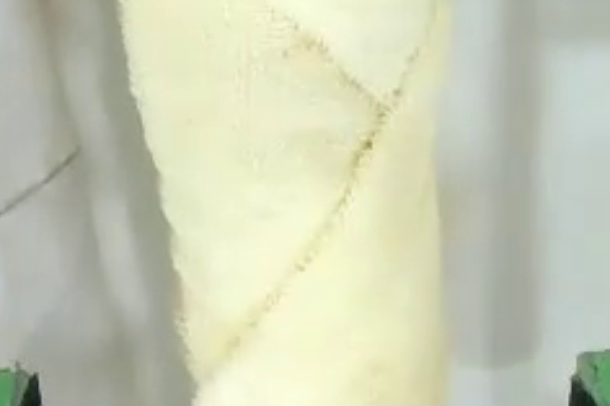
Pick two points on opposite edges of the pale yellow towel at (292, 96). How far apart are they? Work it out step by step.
True size ≈ 7.0 cm
Endpoints: (138, 106), (437, 87)
Size in pixels = √((437 − 138)² + (106 − 87)²) = 300 px
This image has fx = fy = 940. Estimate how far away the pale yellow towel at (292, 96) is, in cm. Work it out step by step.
Distance from the camera = focal length × true size ÷ size in pixels = 940 × 7.0 ÷ 300 = 21.9 cm
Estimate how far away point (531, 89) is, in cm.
27.2
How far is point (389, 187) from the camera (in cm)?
21.9
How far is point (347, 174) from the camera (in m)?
0.21
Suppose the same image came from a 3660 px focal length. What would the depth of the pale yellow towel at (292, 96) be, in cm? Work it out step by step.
Distance from the camera = focal length × true size ÷ size in pixels = 3660 × 7.0 ÷ 300 = 85.4 cm
